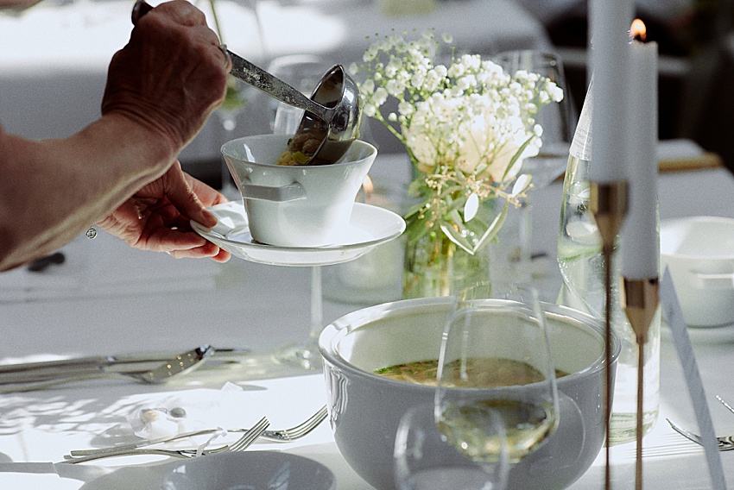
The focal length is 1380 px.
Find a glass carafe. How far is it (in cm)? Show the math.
Position in the image: (591, 289)
Edge pixels: (591, 82), (633, 439)
Size in pixels = √((633 - 591)² + (439 - 82)²) = 359 px
Real size ≈ 28.6 cm
Depth = focal length × real size / size in pixels = 1380 × 28.6 / 359 = 109.9 cm
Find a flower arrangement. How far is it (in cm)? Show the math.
Position in the image: (455, 133)
Edge pixels: (417, 36), (496, 233)
Size in pixels = √((496 - 417)² + (233 - 36)²) = 212 px
Real size ≈ 18.6 cm
Depth = focal length × real size / size in pixels = 1380 × 18.6 / 212 = 121.1 cm
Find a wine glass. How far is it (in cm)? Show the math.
Position in the image: (550, 135)
Edge pixels: (528, 263), (545, 53)
Size in pixels = √((545 - 528)² + (263 - 53)²) = 211 px
Real size ≈ 21.4 cm
Depth = focal length × real size / size in pixels = 1380 × 21.4 / 211 = 140.0 cm
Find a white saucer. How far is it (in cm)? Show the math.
Position in the image: (343, 251)
Edge pixels: (194, 230), (403, 230)
Size in pixels = 403 - 194 = 209 px
Real size ≈ 16.8 cm
Depth = focal length × real size / size in pixels = 1380 × 16.8 / 209 = 110.9 cm
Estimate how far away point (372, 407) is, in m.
0.910
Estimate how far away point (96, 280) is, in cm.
136.2
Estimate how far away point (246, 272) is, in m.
1.420
